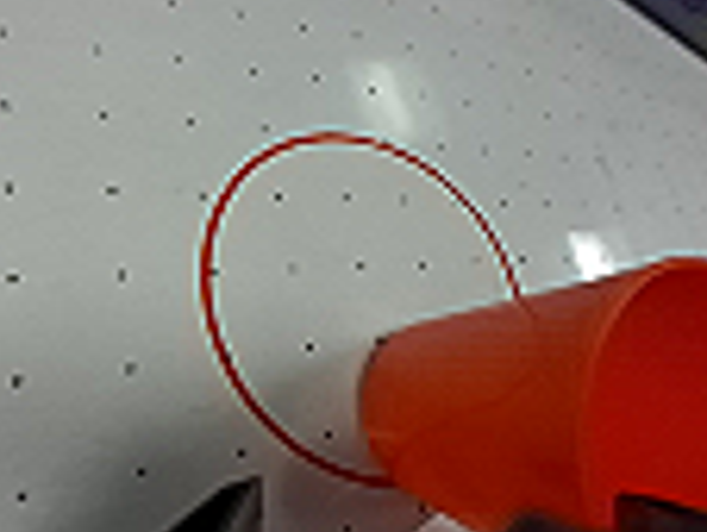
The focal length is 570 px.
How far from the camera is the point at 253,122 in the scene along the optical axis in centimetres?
18.9

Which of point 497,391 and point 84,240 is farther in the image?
point 84,240

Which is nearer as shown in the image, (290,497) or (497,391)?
(497,391)

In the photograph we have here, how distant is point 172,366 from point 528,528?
0.113 m

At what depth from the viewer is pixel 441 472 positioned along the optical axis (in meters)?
0.141

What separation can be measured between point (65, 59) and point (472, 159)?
15.3 cm

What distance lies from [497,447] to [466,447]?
0.010m

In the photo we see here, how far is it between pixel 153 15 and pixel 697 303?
181 mm

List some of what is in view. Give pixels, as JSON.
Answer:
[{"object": "red printed ring", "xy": [347, 284]}, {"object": "orange bowl", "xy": [603, 416]}]

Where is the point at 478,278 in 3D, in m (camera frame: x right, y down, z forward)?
(0.046, 0.005, 0.212)

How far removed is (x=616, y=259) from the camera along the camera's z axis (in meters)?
0.258

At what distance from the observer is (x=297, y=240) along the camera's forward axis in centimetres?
18.0

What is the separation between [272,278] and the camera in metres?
0.171

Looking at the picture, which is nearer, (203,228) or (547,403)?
(547,403)

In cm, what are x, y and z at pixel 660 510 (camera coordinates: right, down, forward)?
(5.2, 4.2, 9.8)

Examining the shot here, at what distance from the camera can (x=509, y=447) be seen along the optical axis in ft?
0.397

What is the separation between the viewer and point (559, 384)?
0.113 m

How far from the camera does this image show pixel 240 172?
7.06 inches
